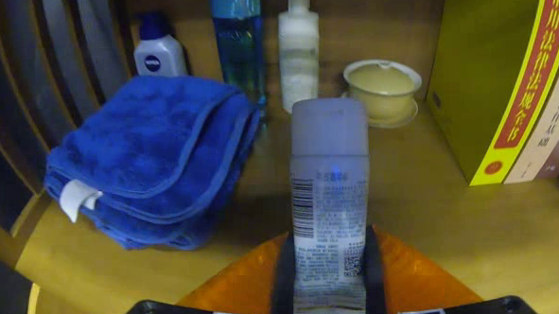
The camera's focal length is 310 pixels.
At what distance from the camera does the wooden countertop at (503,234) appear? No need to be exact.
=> It's roughly 21 centimetres from the lens.
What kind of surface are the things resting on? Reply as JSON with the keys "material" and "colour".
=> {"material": "wood", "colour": "yellowish brown"}
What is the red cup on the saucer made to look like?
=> The cup on the saucer isn't red; it is a pale cream colour.
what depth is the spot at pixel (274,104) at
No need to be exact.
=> Maybe 39 centimetres.
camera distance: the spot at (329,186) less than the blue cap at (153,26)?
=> Yes
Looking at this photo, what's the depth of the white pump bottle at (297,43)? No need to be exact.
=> That's 31 centimetres.
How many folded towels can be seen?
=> One
